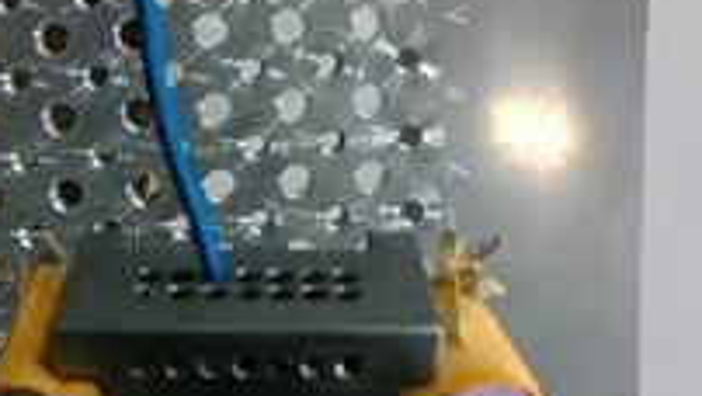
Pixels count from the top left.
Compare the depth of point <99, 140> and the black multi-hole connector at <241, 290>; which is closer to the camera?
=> The black multi-hole connector at <241, 290>.
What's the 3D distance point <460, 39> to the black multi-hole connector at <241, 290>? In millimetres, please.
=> 181 mm.
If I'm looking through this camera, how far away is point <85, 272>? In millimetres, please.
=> 123 mm.
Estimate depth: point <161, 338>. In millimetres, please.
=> 114 mm.
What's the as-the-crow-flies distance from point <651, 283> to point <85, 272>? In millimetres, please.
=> 225 mm.
